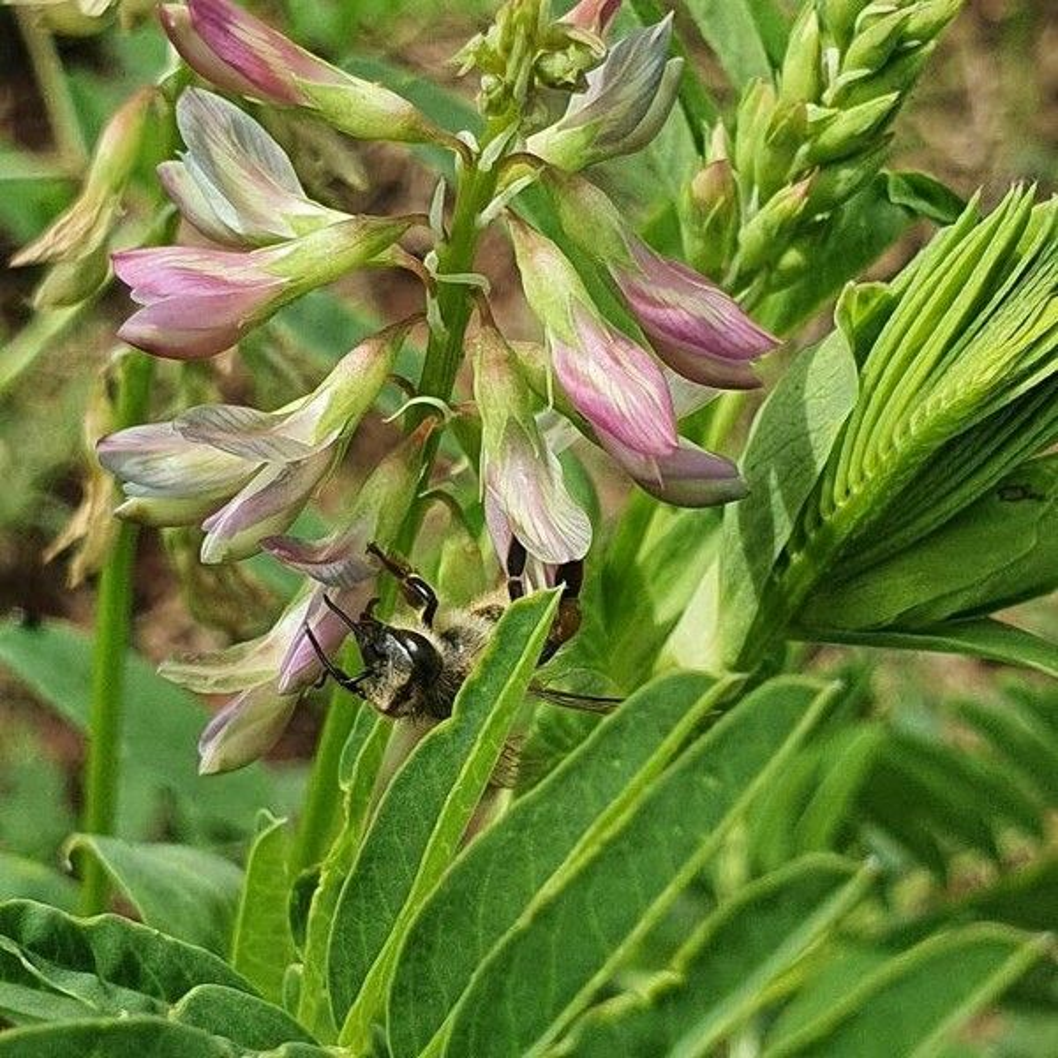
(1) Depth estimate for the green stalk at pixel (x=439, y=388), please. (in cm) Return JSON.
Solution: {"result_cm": 14.4}
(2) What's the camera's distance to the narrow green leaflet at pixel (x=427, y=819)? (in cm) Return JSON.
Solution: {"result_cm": 13.0}
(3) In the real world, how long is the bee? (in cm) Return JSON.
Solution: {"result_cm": 1.3}
